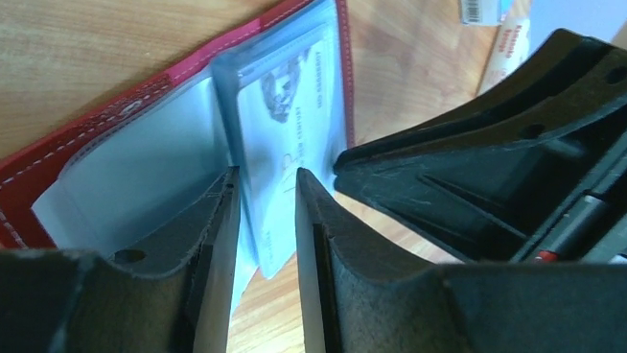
How big is the sideways gap from the hand to the red cover @ (7,189), and which way? In centimetres, please. Roughly is fine. Count right as positive.
-6
How far into the scene is the red cover @ (7,189), counting from the camera? In centimetres, please. Roughly is fine.
10
